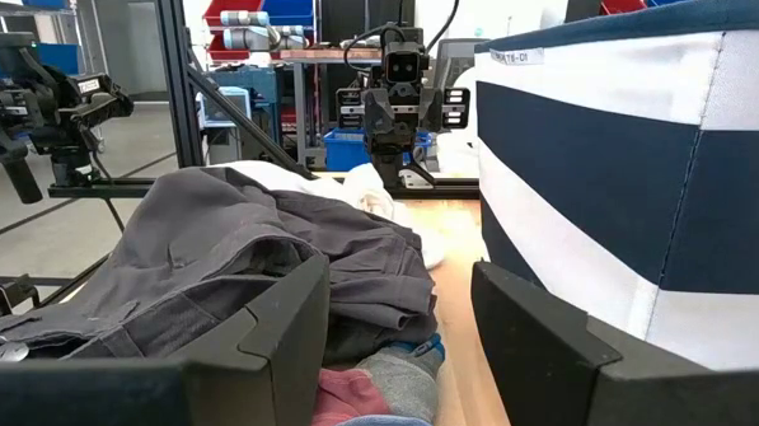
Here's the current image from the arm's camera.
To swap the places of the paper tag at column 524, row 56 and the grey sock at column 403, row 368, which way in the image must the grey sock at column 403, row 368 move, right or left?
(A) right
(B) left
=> (A)
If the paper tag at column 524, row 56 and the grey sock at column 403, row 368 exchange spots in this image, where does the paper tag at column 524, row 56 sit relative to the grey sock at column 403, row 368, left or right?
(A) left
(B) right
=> (A)
